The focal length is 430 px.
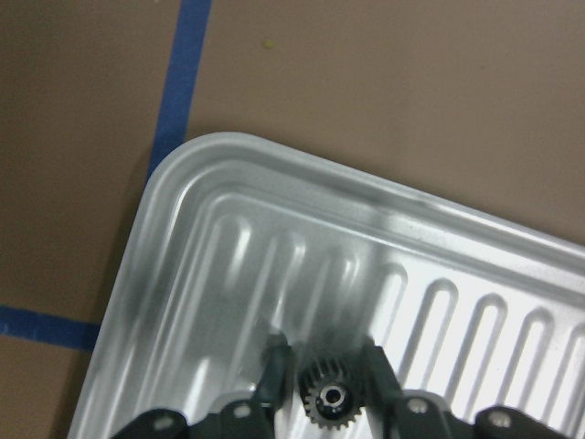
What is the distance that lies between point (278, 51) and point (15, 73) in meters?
0.089

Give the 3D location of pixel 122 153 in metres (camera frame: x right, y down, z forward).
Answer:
(-0.059, -0.023, 0.146)

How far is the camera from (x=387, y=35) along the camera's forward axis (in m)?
0.153

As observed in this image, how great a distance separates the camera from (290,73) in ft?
0.493

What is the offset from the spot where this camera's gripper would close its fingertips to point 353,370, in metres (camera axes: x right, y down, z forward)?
(0.009, -0.004, -0.010)

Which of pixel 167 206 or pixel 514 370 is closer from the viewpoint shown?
pixel 167 206

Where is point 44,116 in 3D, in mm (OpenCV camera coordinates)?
(-85, -35, 143)

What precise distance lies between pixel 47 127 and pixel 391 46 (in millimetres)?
123

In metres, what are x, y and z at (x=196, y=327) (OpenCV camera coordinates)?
(-0.034, 0.038, 0.149)

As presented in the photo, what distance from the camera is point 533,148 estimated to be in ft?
0.526

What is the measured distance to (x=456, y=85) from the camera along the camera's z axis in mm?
156

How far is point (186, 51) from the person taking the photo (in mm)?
147

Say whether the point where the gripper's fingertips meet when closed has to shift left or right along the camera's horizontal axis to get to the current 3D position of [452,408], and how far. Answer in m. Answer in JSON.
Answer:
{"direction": "right", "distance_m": 0.048}

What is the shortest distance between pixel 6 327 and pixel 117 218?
53mm

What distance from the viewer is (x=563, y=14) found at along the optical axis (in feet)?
0.521

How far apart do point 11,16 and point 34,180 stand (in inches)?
2.16

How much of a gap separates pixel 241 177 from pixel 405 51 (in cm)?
7.5

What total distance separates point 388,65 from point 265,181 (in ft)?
0.201

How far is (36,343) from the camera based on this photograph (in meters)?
0.146

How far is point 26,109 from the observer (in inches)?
5.61

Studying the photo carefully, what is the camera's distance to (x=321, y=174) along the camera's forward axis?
5.71 inches

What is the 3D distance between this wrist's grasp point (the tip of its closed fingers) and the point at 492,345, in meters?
0.064
